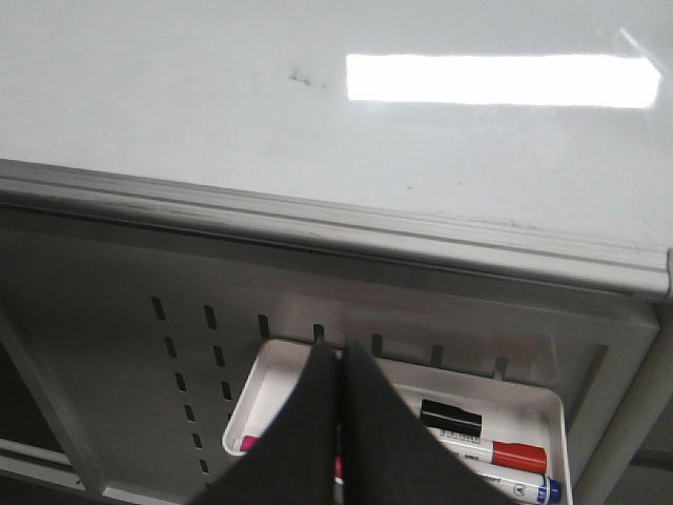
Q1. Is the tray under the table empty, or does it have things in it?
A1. it has things in it

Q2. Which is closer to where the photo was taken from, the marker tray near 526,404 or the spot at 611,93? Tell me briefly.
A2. The spot at 611,93.

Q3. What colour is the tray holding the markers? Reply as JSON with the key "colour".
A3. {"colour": "white"}

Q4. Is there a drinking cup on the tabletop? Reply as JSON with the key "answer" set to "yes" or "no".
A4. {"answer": "no"}

